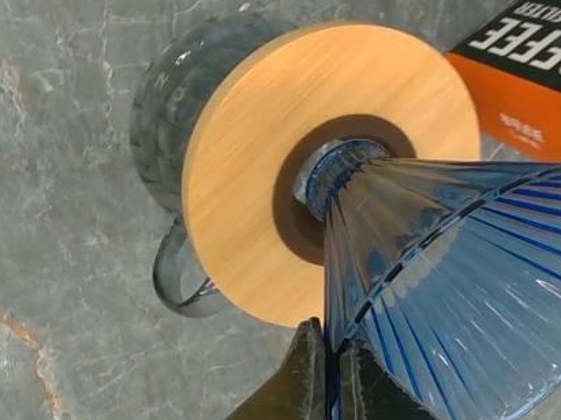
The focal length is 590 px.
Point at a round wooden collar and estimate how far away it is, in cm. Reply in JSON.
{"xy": [346, 79], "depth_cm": 20.0}
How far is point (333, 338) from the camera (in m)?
0.127
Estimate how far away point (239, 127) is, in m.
0.192
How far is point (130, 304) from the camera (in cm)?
32.7
